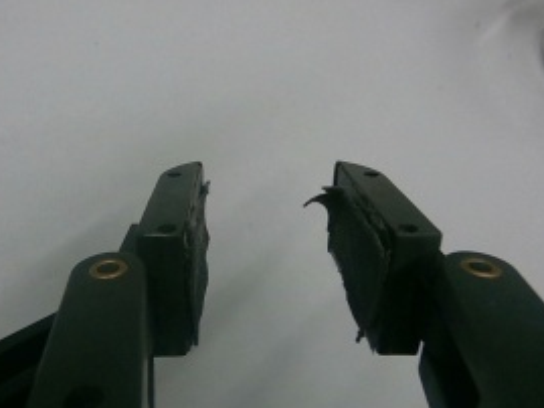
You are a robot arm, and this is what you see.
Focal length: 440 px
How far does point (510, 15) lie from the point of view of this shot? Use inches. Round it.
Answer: 10 inches.
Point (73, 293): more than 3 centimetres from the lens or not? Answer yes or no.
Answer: yes
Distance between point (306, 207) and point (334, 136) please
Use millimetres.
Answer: My estimate is 36 millimetres.
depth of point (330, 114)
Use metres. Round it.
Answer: Estimated at 0.18 metres.
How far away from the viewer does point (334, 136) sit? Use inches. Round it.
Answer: I'd estimate 7 inches.
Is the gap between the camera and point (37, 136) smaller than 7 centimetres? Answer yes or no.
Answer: no
